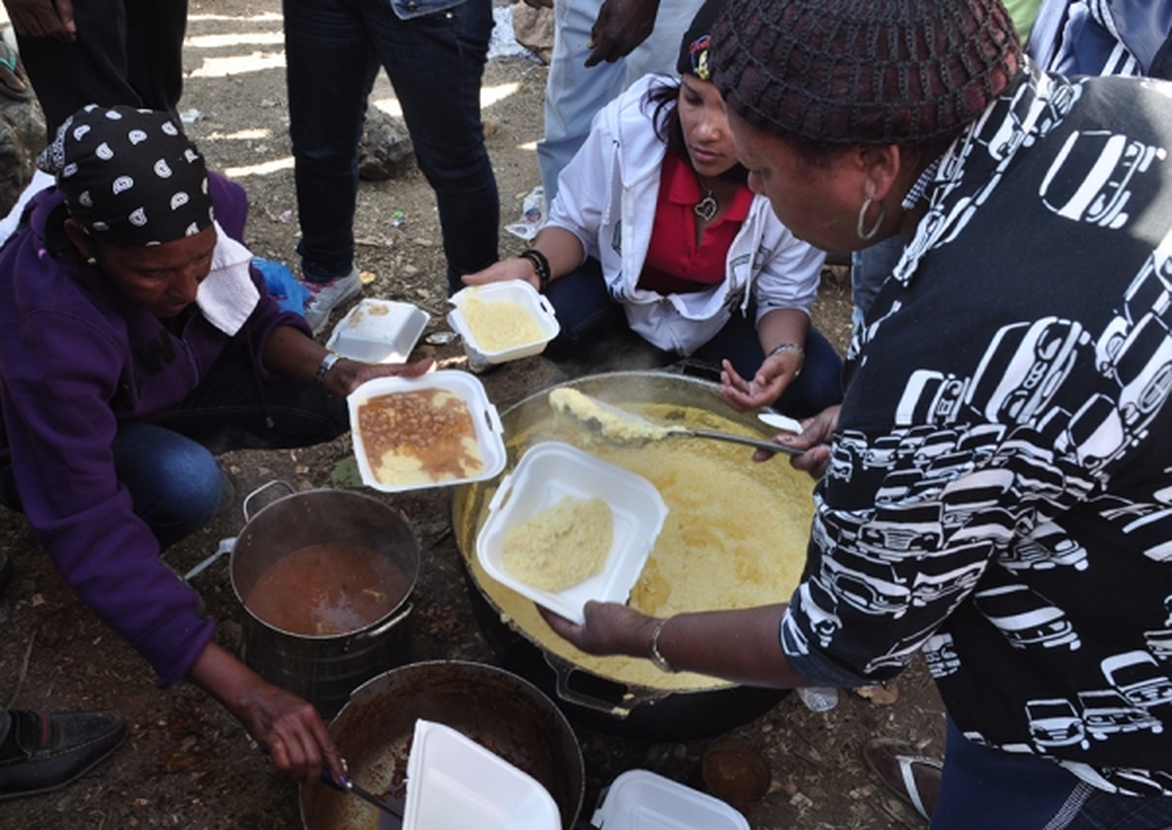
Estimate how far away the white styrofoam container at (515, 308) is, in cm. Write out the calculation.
Edges: (448, 322), (558, 323)
Physical span: about 37.3 cm
Span in the image = sqrt((558 - 448)^2 + (323 - 322)^2) = 110 px
Focal length: about 880 px
Distance from the camera = focal length * physical span / span in the image = 880 * 37.3 / 110 = 298.4 cm
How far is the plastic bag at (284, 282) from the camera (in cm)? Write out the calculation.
Edges: (254, 256), (304, 315)
Physical span: about 30.0 cm
Span in the image = sqrt((304 - 254)^2 + (315 - 256)^2) = 77 px
Distance from the camera = focal length * physical span / span in the image = 880 * 30.0 / 77 = 342.9 cm
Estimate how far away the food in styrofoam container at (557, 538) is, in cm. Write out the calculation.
Edges: (501, 544), (611, 544)
Physical span: about 30.8 cm
Span in the image = 611 - 501 = 110 px
Distance from the camera = focal length * physical span / span in the image = 880 * 30.8 / 110 = 246.4 cm
